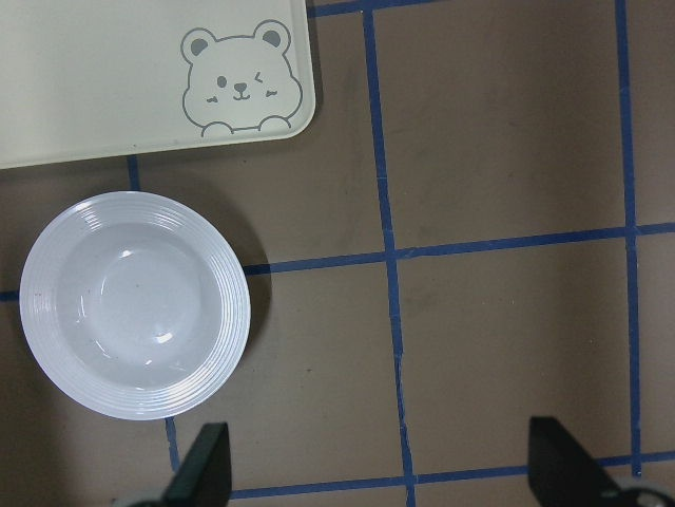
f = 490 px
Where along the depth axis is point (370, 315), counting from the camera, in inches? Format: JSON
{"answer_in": 19}
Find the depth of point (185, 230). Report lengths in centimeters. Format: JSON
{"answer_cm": 46}
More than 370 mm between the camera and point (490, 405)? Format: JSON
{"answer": true}
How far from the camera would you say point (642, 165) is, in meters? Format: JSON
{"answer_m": 0.47}
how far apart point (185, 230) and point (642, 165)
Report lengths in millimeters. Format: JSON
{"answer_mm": 444}
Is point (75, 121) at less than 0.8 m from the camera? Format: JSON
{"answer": true}
